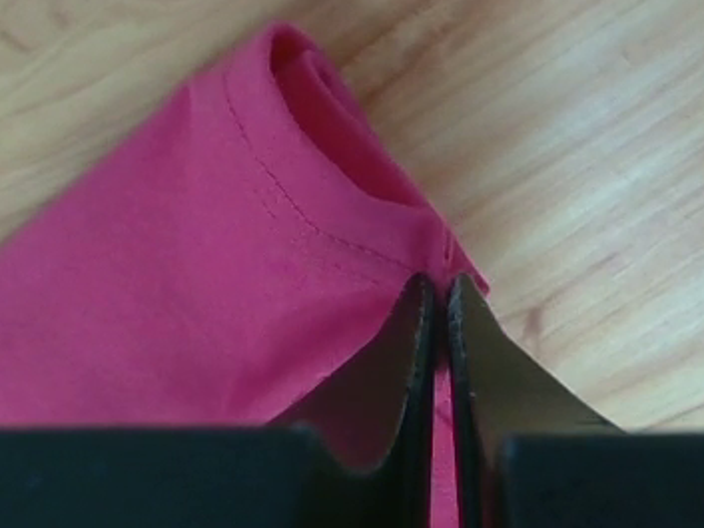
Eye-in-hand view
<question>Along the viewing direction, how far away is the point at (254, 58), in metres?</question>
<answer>Roughly 0.158 metres.</answer>
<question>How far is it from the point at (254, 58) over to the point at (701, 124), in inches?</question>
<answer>About 3.8 inches.</answer>
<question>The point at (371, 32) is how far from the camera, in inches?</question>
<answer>Estimated at 6.4 inches.</answer>
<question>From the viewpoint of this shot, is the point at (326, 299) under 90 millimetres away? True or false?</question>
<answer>False</answer>
